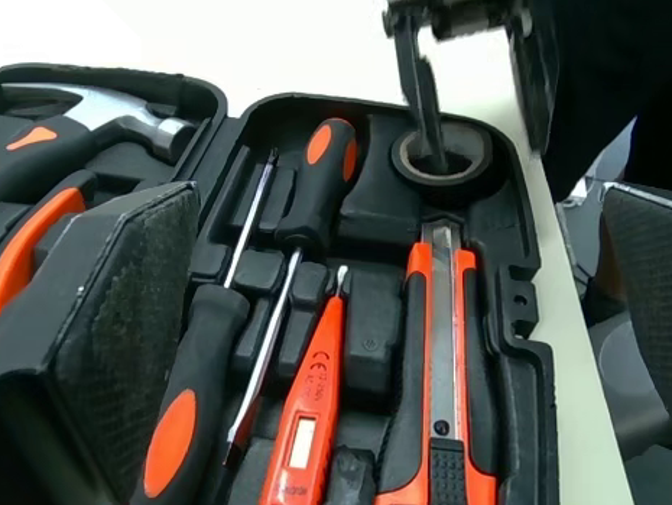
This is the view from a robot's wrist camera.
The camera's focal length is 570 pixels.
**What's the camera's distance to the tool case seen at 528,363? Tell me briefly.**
Maybe 200 mm.

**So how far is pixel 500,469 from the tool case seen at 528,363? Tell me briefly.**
My estimate is 39 mm.

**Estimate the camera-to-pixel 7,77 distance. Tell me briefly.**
About 335 mm.

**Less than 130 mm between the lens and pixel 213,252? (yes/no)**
No.

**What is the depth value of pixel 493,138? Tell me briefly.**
Its depth is about 290 mm.

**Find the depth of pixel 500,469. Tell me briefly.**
That's 182 mm.

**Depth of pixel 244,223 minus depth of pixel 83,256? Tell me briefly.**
Pixel 244,223 is 192 mm farther back.

